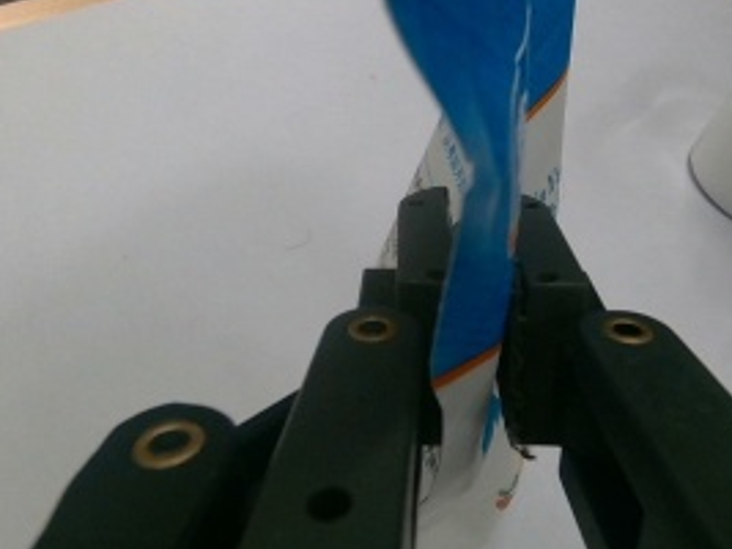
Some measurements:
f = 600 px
(1) Taking depth into account, what's the distance between the spot at pixel column 664, row 108 and the spot at pixel column 371, row 484?
Solution: 37.0 centimeters
(2) Taking depth into account, what's the distance between the spot at pixel column 58, row 289 and the spot at pixel column 620, row 355?
Solution: 21.1 centimeters
(3) Taking depth into account, what's the distance between the spot at pixel column 105, row 196 and the spot at pixel column 324, row 410?
Solution: 22.0 centimeters
